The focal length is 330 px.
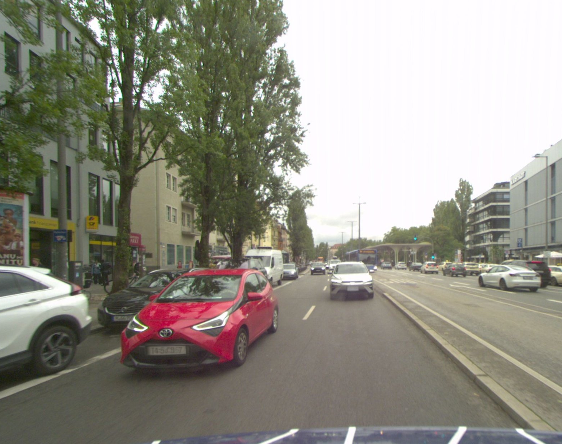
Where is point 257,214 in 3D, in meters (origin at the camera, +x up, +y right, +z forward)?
(0.57, -1.64, 30.00)

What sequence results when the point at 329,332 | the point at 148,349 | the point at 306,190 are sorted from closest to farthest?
the point at 148,349, the point at 329,332, the point at 306,190

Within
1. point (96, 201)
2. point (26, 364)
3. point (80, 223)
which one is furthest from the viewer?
point (96, 201)

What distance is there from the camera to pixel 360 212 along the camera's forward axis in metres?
71.3

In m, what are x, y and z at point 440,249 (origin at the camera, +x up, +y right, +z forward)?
(-5.36, 33.49, 62.77)

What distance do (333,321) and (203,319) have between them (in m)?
4.77

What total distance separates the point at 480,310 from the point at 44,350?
31.1 ft

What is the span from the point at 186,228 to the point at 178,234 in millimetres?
3334

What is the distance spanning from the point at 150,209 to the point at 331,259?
2424 centimetres

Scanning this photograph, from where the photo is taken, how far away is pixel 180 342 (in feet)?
14.8

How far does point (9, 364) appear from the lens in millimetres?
4863

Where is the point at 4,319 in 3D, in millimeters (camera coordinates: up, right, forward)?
(-1290, -3390, 4908)

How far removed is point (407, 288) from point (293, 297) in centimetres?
573

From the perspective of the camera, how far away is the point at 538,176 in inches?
2037

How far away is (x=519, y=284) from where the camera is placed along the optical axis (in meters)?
13.7

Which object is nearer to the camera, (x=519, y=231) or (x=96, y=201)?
(x=96, y=201)

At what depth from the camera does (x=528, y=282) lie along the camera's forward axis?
13258 mm

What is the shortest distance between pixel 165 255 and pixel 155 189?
7.61 metres

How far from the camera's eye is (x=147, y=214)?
4107 centimetres

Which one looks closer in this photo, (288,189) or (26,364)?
(26,364)

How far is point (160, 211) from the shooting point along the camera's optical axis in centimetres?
4104

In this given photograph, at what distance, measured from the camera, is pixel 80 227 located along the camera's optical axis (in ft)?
84.5

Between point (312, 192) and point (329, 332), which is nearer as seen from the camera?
point (329, 332)
